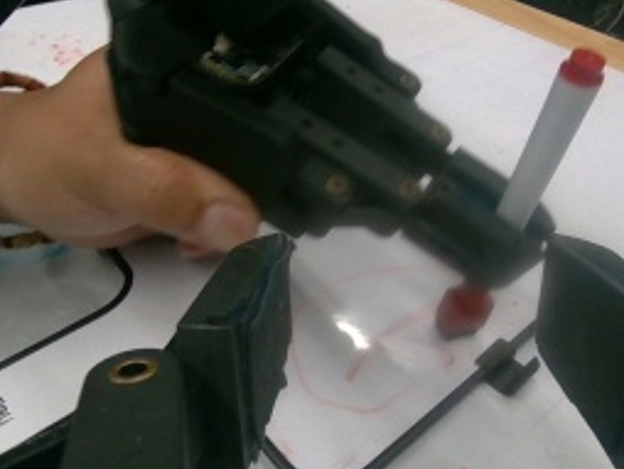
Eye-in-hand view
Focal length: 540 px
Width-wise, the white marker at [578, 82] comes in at 11 millimeters.
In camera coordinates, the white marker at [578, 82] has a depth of 130 millimeters.
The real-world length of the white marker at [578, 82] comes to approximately 53 millimeters.
